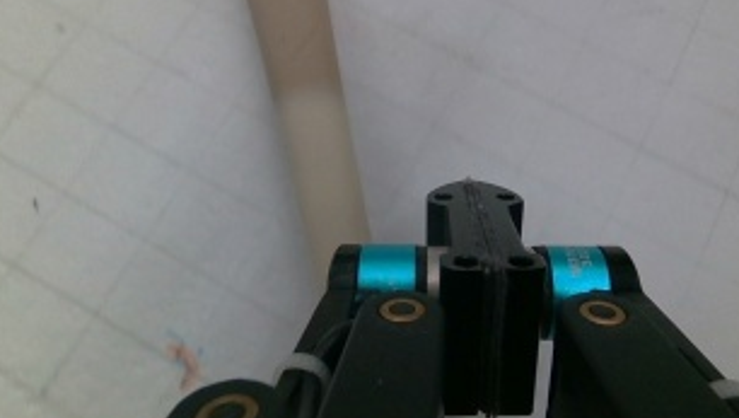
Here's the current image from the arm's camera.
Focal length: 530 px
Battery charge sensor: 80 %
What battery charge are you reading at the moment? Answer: 80 %
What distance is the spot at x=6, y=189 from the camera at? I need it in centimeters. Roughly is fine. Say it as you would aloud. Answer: fourteen centimetres
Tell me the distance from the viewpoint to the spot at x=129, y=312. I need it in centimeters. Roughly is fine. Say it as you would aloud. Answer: thirteen centimetres
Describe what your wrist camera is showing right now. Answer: My black gripper is at the bottom of the view, with its jaws closed together. Behind it is a pale surface marked with a faint grid of lines, and a long beige bar or strip runs down from the top edge. There is also a small reddish and blue mark on the surface at the lower left.
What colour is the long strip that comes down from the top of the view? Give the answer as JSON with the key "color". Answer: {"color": "beige"}
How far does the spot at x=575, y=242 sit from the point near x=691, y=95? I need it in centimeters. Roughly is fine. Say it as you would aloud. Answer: five centimetres
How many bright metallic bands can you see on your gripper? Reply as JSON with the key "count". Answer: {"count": 2}
